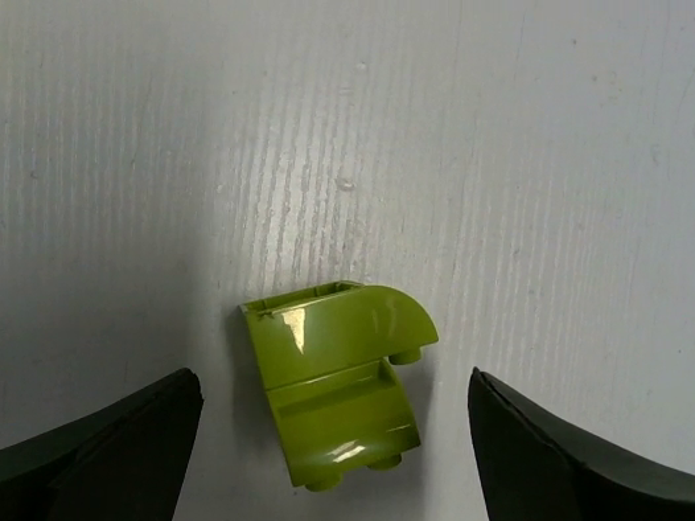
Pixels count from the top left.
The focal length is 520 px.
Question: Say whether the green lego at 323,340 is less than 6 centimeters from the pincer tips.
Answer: yes

